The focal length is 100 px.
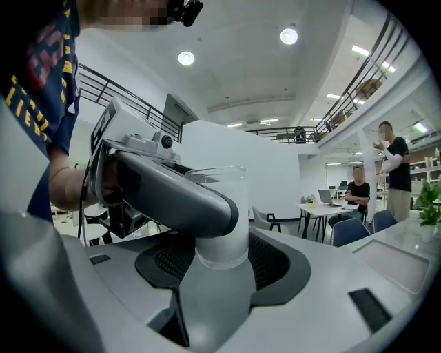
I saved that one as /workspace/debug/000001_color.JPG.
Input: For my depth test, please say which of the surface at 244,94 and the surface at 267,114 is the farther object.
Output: the surface at 267,114
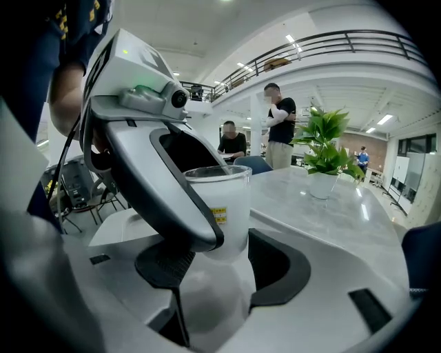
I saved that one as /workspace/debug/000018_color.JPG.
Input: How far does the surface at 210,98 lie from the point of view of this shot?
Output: 4.36 m
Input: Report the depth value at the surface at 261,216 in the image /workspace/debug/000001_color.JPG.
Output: 1.62 m
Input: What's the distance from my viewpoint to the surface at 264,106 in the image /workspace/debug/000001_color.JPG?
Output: 5.60 m
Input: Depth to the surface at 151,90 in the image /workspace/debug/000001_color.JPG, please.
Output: 2.58 m
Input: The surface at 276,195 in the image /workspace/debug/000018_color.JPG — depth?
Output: 0.35 m
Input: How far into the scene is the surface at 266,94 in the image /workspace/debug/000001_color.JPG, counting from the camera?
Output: 4.74 m
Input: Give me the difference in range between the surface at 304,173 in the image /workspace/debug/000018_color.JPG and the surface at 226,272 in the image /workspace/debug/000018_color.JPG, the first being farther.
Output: 0.48 m
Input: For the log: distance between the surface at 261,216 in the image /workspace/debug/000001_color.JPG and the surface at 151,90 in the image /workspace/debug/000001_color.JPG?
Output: 4.88 m
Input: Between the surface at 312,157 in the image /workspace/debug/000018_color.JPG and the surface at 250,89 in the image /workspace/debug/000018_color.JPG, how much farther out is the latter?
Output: 2.17 m
